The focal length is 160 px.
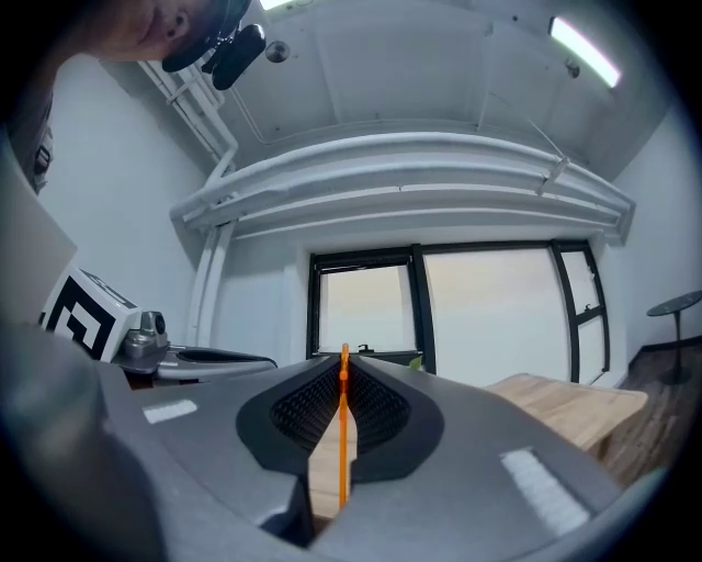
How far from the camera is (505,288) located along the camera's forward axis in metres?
1.092

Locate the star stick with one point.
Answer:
(343, 439)

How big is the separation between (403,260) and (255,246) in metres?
1.230

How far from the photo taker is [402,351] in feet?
3.642

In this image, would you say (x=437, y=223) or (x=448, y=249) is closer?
(x=437, y=223)

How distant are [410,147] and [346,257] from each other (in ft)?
3.011

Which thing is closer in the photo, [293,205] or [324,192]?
[324,192]

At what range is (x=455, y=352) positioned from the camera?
3.416 feet

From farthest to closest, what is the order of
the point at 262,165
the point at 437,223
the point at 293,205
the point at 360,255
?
the point at 360,255, the point at 293,205, the point at 437,223, the point at 262,165

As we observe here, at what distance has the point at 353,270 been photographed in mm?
1365

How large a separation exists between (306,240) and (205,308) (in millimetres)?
893

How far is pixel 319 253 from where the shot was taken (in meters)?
1.417

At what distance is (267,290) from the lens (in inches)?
44.09

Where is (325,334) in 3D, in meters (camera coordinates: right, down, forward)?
(-0.205, 0.434, 1.262)

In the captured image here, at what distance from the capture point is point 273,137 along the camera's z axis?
1.480 metres

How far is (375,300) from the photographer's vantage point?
1.275 m

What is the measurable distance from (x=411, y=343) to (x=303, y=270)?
98.7 centimetres

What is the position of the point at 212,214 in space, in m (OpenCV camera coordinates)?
(-1.118, -0.520, 1.056)
